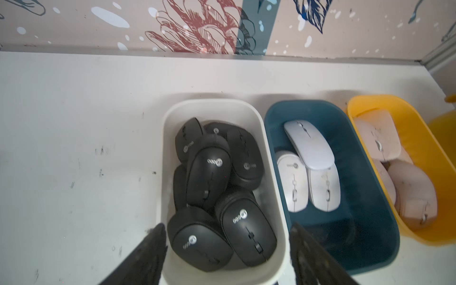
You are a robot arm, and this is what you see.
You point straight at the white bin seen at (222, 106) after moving 0.3 in to the left and 0.4 in up.
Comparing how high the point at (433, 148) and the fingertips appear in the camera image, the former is higher.
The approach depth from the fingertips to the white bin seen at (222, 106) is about 8.5 in.
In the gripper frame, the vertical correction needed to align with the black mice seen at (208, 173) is 1.7 in down.
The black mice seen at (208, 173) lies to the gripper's left.
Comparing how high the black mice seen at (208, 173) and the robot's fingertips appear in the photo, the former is higher.
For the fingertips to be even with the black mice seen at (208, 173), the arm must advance 4.2 in.
